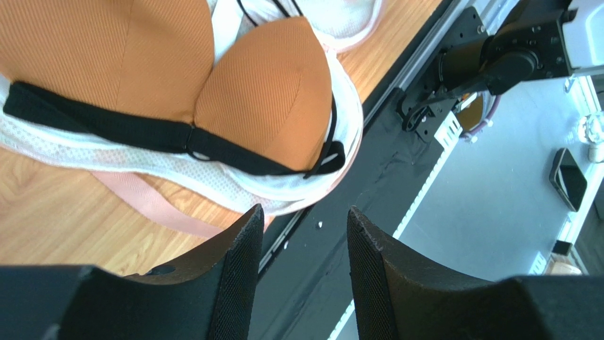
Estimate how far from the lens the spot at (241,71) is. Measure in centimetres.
24.1 centimetres
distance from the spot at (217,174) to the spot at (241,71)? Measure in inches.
3.5 inches
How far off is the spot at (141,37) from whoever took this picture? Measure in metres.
0.215 metres
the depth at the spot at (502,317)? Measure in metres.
0.037 metres
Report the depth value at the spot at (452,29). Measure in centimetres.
40.2 centimetres
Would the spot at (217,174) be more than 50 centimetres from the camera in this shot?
nope
